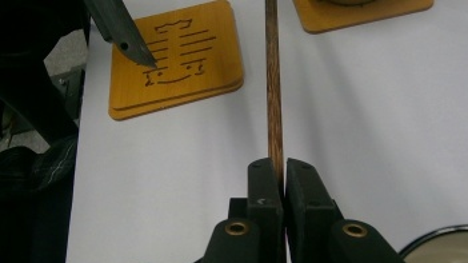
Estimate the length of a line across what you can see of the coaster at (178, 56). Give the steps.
True size ≈ 14.3 cm
Opposite edges: (111, 74), (238, 42)
Apparent size = √((238 - 111)² + (74 - 42)²) = 131 px
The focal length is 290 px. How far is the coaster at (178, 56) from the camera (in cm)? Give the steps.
Depth = focal length · true size / apparent size = 290 · 14.3 / 131 = 31.7 cm
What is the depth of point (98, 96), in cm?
31.2
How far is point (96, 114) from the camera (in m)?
0.300
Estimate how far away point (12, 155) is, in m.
0.383
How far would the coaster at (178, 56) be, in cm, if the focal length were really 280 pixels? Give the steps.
Depth = focal length · true size / apparent size = 280 · 14.3 / 131 = 30.6 cm
